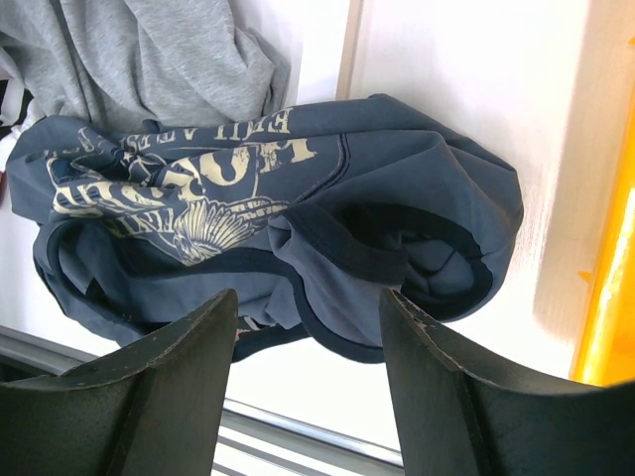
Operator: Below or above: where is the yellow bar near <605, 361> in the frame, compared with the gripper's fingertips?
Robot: Below
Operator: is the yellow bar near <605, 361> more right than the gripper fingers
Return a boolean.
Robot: True
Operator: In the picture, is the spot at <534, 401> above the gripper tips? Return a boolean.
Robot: False
